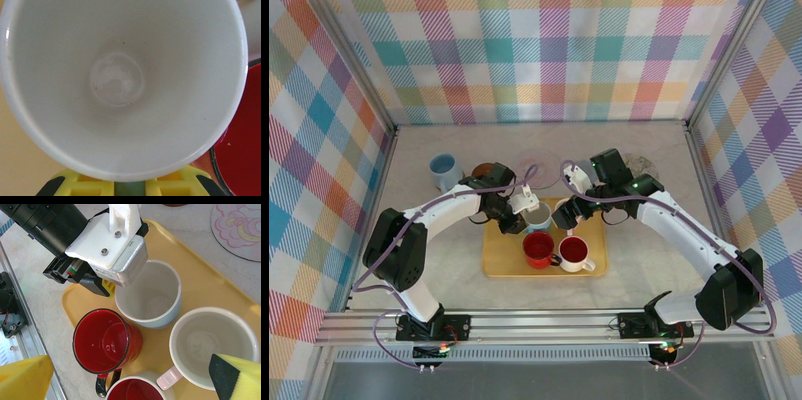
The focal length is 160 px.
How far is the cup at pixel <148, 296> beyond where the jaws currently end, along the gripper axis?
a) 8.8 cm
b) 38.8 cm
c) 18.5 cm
c
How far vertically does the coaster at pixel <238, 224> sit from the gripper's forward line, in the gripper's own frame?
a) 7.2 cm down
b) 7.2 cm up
b
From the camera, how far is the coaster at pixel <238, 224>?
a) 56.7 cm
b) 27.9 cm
b
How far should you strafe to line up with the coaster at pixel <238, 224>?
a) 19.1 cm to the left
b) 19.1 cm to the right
b
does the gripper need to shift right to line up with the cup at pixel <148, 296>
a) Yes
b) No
a
